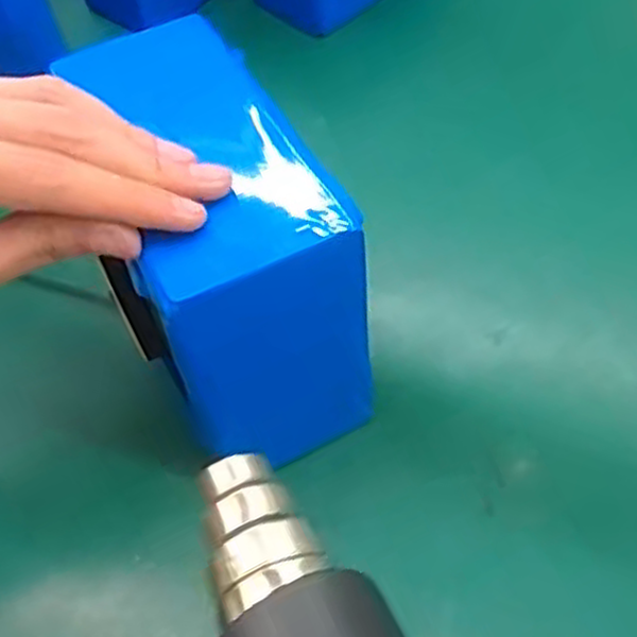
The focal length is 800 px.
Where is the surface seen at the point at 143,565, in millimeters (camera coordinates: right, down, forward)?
(-77, 109, 357)

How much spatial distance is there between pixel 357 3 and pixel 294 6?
4.3 centimetres

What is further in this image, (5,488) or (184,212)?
(5,488)

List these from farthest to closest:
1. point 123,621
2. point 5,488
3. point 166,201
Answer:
point 5,488 → point 123,621 → point 166,201

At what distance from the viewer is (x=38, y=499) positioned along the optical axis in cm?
37.8

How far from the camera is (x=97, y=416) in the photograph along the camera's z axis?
0.392 m

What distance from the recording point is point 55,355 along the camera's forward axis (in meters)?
0.425

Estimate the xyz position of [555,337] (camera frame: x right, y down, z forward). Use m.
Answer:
(0.189, 0.015, 0.625)

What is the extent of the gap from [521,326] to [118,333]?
0.346 m

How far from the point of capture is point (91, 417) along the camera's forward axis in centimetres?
39.3

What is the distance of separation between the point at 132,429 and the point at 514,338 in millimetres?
357

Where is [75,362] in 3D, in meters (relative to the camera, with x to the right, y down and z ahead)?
(-0.124, 0.023, 0.418)

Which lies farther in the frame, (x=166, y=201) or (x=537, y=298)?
(x=537, y=298)

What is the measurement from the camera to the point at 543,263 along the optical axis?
0.647 meters

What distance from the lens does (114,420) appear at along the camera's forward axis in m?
0.388

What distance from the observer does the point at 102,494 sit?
0.374 meters

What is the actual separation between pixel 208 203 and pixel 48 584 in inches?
7.65

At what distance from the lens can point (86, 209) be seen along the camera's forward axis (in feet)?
0.840

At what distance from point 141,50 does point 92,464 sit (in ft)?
0.616

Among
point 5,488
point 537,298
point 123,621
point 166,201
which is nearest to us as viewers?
point 166,201

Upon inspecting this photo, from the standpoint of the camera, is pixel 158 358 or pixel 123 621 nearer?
pixel 123 621

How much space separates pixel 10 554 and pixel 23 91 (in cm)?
21.0

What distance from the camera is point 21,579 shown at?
1.182ft
